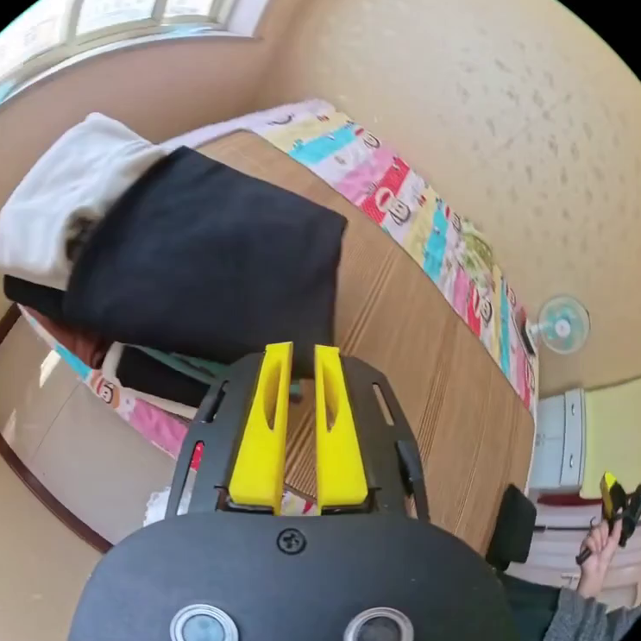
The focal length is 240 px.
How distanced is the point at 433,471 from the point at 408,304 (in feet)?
1.51

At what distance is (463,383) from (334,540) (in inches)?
31.68

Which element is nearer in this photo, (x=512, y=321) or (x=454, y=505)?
(x=454, y=505)

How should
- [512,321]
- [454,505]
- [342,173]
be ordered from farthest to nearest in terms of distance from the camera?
[512,321], [342,173], [454,505]

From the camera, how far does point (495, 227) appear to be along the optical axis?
1025 mm

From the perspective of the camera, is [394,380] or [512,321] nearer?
[394,380]

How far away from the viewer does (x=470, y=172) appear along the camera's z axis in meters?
0.92

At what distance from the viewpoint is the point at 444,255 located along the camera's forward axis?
0.88 metres

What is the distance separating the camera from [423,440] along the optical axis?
538 millimetres

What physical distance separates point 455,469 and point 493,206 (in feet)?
3.83

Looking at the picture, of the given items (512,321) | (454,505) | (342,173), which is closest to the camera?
(454,505)

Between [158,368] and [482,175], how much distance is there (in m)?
1.38

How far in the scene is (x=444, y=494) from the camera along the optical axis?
1.687ft

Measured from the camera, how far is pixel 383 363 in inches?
21.77

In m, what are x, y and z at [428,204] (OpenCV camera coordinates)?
(0.473, -0.518, 0.960)

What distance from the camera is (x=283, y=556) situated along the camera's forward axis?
0.121 feet

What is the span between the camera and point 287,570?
3.4 cm

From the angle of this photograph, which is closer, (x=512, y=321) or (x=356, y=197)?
(x=356, y=197)

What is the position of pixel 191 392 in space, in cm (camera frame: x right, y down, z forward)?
(-17.0, 9.3, 28.3)

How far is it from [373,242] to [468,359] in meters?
0.49

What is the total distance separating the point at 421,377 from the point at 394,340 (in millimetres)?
128

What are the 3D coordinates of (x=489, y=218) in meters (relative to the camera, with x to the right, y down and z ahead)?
(0.849, -0.534, 1.016)

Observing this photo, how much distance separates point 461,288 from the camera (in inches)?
34.28
